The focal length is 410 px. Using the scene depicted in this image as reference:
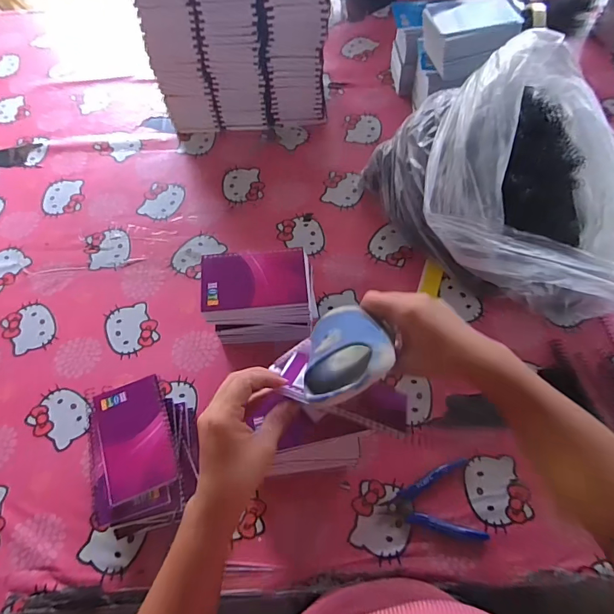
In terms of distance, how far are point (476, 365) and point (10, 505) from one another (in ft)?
1.878

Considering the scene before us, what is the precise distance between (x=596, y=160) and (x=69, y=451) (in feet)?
2.632

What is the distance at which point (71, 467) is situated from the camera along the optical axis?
0.520 meters

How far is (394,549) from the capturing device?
0.468m

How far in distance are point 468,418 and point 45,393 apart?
573mm

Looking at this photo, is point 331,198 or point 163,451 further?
point 331,198

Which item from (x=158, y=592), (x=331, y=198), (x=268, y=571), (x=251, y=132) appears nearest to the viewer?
(x=158, y=592)

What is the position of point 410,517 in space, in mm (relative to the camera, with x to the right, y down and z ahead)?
(122, 249, 479)

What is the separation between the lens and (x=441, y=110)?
591mm

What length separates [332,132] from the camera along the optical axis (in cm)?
77.7

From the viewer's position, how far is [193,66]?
67.9 cm

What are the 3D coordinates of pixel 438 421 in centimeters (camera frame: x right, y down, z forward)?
(16.9, 14.8, 52.3)

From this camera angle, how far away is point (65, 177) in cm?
74.2

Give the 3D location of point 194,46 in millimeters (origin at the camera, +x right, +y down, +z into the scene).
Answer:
(-181, -419, 651)

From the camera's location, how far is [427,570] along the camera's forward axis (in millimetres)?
457

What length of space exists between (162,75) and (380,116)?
0.404 m

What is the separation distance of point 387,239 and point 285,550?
46.3cm

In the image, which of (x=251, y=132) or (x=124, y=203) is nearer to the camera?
(x=124, y=203)

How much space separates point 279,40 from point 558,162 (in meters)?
0.461

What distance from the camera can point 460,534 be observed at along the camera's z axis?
0.462 metres

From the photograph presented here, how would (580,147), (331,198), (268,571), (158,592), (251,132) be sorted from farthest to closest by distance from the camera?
(251,132)
(331,198)
(580,147)
(268,571)
(158,592)

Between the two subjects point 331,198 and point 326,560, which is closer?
point 326,560

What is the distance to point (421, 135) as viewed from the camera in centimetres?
58.4
